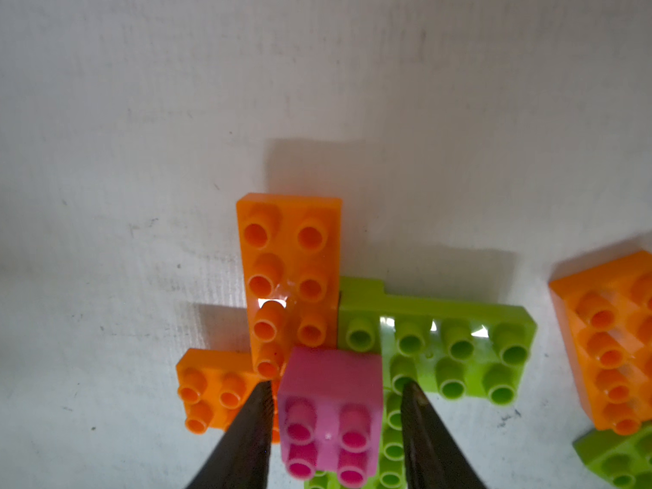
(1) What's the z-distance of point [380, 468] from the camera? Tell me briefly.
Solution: Depth: 11.1 cm.
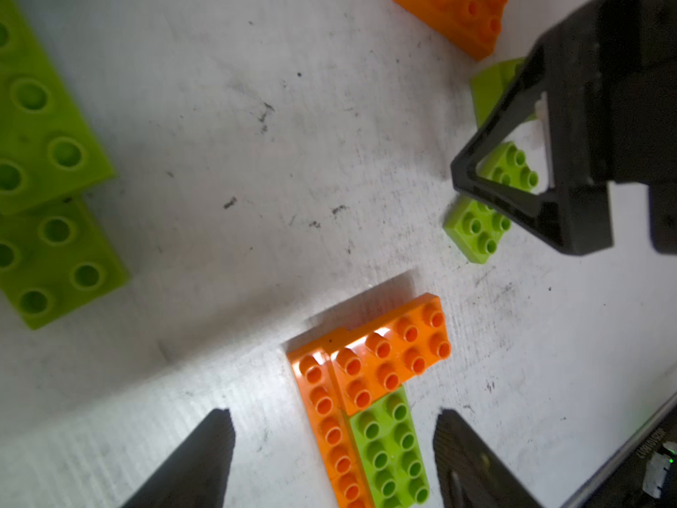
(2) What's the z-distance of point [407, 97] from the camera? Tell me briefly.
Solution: Depth: 15.7 cm.
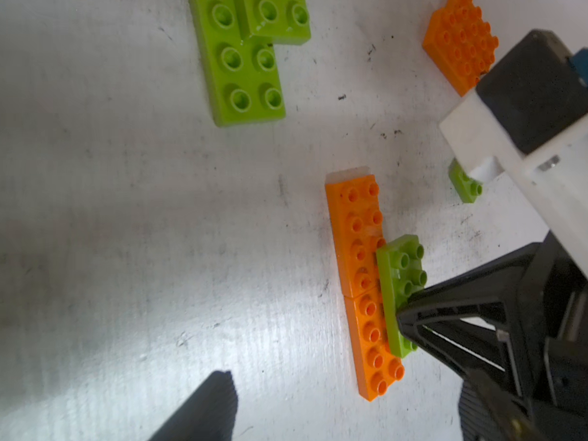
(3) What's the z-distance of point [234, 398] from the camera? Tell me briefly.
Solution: Depth: 10.4 cm.
